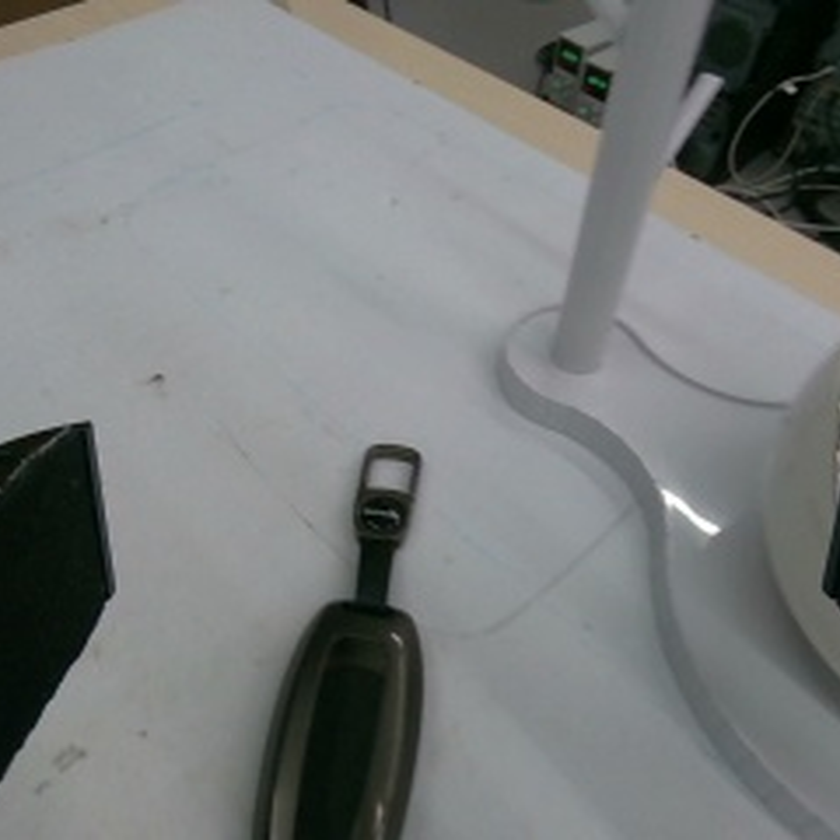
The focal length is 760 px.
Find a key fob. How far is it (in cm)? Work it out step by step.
Location: (341, 722)
Edges: (301, 638), (422, 658)
Size in pixels = sqrt((422 - 301)^2 + (658 - 638)^2) = 123 px
Physical size: about 3.6 cm
Distance = focal length * physical size / size in pixels = 760 * 3.6 / 123 = 22.2 cm
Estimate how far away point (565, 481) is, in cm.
27.9
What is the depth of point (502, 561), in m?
0.259
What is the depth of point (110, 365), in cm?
31.1
